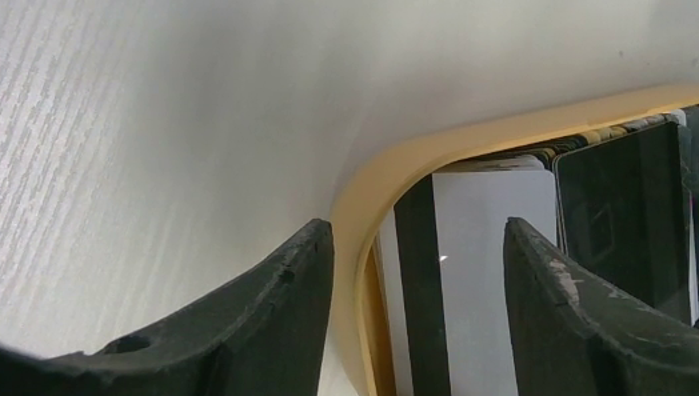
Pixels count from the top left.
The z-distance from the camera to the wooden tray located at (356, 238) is 0.162 m.
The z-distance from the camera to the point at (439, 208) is 0.171 m.
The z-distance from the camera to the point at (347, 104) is 0.188 m.
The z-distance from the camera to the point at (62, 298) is 0.175 m.
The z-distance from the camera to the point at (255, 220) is 0.187 m.
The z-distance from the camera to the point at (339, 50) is 0.184 m.
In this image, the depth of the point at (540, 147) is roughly 0.169 m.
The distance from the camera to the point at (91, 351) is 0.180 m.
